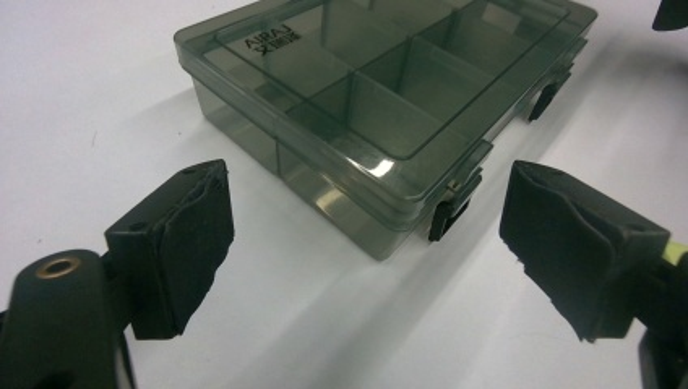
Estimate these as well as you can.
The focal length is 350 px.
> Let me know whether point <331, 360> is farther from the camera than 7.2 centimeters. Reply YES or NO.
YES
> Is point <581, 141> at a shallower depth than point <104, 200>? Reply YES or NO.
NO
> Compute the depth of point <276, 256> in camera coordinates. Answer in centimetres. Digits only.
14.8
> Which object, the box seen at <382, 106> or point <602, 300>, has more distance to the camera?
box seen at <382, 106>
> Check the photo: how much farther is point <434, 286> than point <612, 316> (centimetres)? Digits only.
8.0
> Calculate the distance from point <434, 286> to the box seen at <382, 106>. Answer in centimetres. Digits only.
7.8
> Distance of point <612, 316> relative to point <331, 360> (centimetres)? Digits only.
8.9
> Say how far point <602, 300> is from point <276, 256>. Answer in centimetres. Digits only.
11.2
